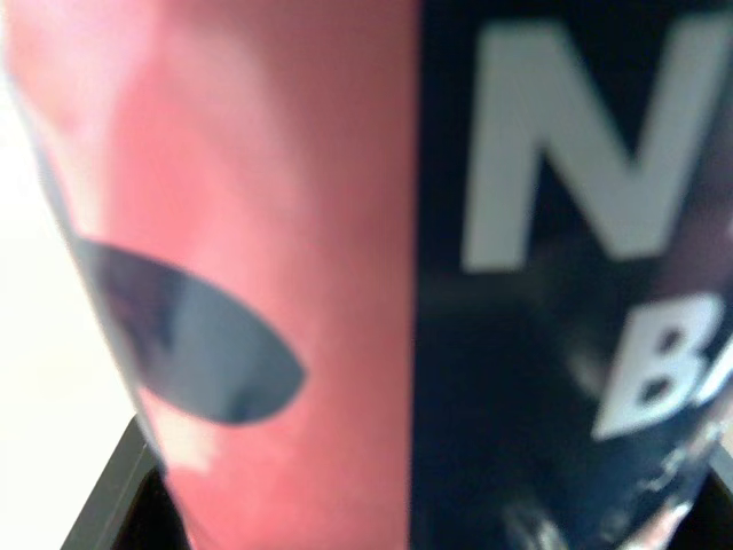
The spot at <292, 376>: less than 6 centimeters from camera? yes
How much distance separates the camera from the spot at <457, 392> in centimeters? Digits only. 5
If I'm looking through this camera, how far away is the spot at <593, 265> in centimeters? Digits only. 4
